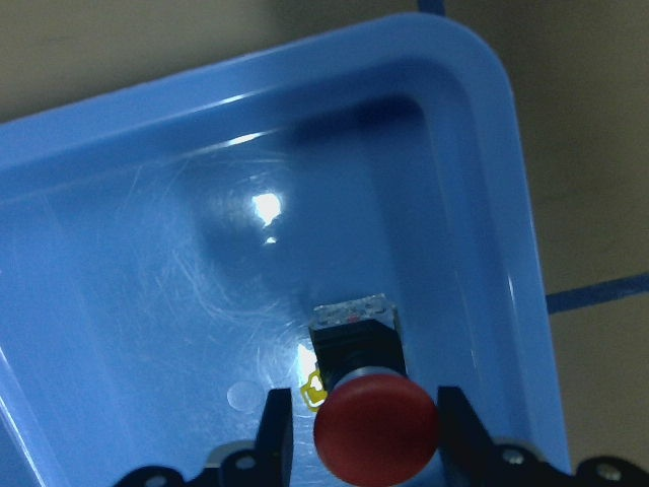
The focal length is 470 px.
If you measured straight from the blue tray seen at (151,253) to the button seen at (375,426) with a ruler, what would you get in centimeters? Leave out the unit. 12.7
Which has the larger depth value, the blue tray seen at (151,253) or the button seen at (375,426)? blue tray
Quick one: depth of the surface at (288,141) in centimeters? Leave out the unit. 19.5
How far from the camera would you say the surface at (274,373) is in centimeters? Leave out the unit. 22.2
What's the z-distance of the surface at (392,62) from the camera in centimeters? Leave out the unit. 16.5
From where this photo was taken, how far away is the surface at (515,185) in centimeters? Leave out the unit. 17.7
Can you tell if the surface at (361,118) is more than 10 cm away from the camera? Yes.
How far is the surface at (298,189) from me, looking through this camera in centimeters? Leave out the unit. 20.1
